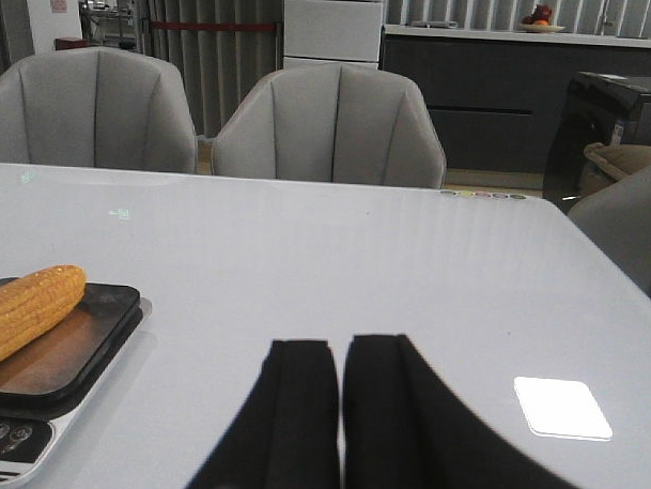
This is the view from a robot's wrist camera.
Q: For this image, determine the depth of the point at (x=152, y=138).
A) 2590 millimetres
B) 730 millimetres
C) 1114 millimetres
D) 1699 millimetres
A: C)
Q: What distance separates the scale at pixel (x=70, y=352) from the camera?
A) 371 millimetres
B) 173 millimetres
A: A)
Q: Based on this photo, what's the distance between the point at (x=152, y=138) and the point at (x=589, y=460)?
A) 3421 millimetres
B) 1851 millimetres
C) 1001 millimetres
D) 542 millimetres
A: C)
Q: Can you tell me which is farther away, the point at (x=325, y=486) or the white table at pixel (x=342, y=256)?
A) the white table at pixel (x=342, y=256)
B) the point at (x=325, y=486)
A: A)
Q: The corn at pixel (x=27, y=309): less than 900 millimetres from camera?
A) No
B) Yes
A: B)
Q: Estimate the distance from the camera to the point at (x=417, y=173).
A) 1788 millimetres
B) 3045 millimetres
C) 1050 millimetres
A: C)
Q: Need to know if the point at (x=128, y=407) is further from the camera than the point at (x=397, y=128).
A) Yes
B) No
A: B)
